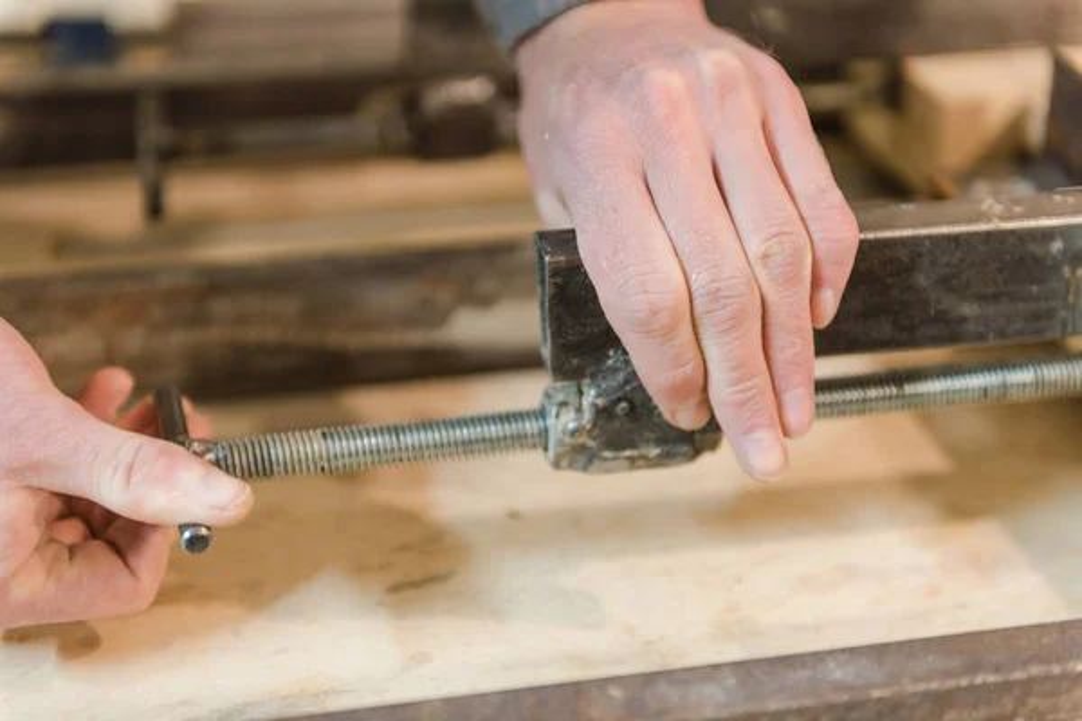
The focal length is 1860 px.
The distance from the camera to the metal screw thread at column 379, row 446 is 23.2 inches.
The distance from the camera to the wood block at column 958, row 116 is 31.3 inches.
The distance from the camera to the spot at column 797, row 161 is 21.9 inches.
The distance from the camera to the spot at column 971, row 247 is 22.4 inches.
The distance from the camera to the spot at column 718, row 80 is 22.2 inches.
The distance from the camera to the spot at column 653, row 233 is 21.3 inches.
